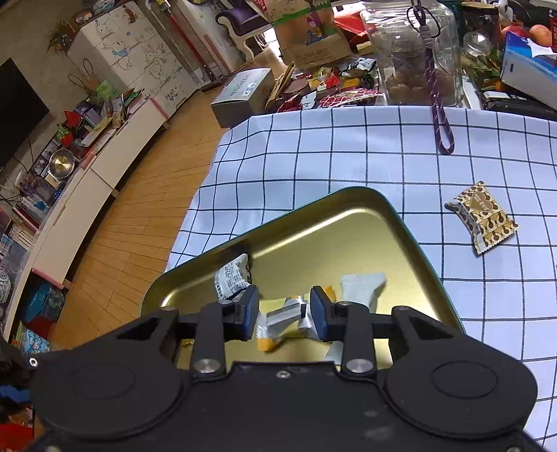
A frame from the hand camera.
- From where the camera sits, does the surface at (154,64) lie nearer than the surface at (410,201)?
a. Yes
b. No
- b
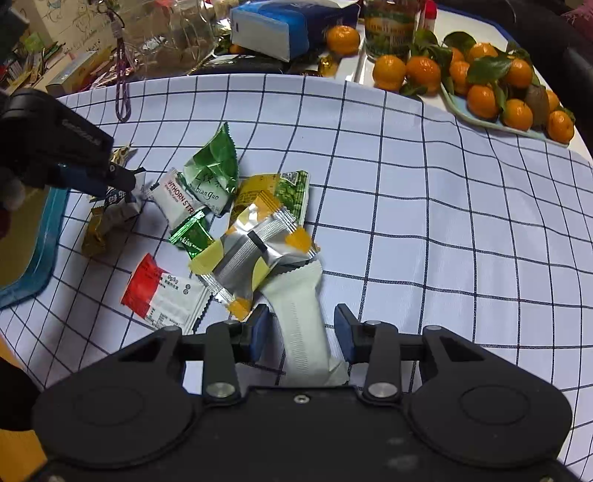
- From where the camera sits, does the surface at (314,130) lie nearer than the surface at (495,261)?
a. No
b. Yes
- a
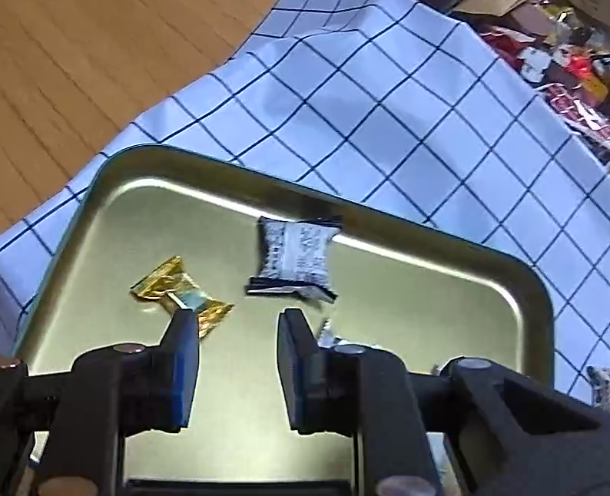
- From where the camera sits, does the surface at (104,381) lie nearer than the surface at (563,362)?
a. No
b. Yes
- b
